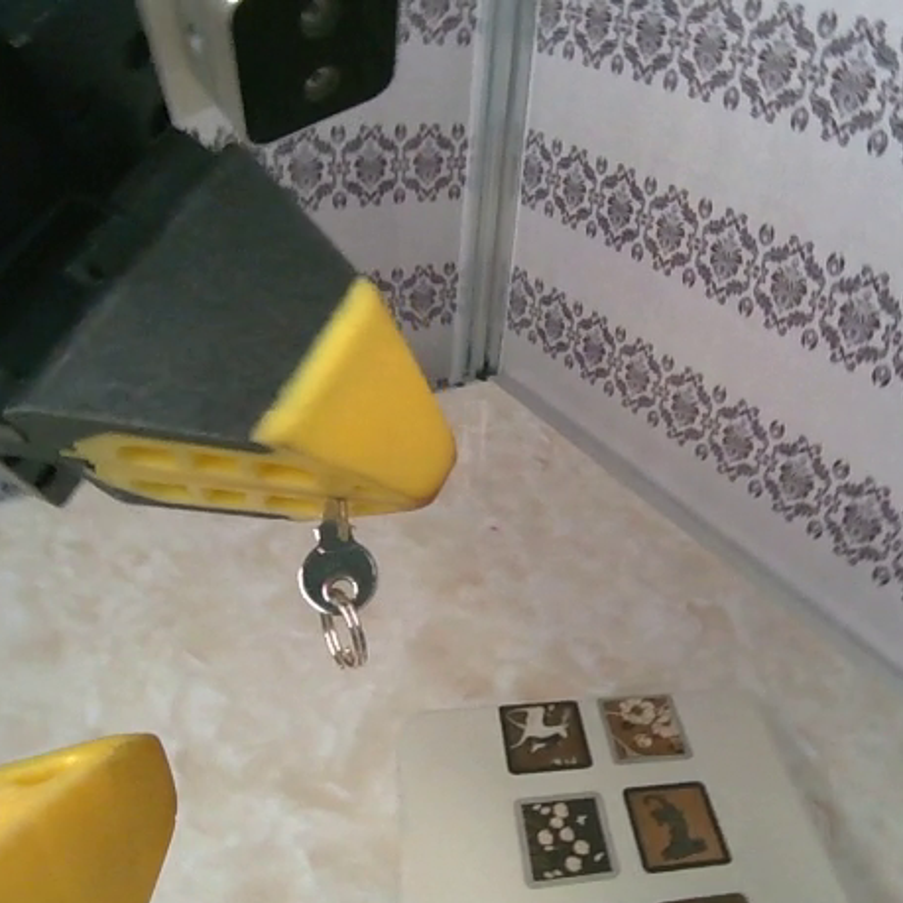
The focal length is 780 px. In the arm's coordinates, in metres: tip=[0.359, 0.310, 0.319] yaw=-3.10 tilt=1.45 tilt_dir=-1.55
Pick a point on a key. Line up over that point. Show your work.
Key: at (341, 571)
Going straight down, the gripper lands: below the image
Offset right in the image ≈ -0.038 m
Offset up in the image ≈ 0.053 m
Image right, in the arm's axes = (cos(yaw), sin(yaw)) = (cos(-3.10), sin(-3.10)) = (-0.999, -0.042)
Image up, in the arm's axes = (-sin(yaw), cos(yaw)) = (0.042, -0.999)
Move = offset right · image right + offset up · image up = -0.038 · (-0.999, -0.042) + 0.053 · (0.042, -0.999) = (0.040, -0.051) m
Target = tip + move = (0.359, 0.310) + (0.040, -0.051) = (0.399, 0.259) m
Distance to move = √(0.040² + (-0.051)²) = 0.065 m
Lined up already (within 0.02 m)? 0.065 ≥ 0.02, so no
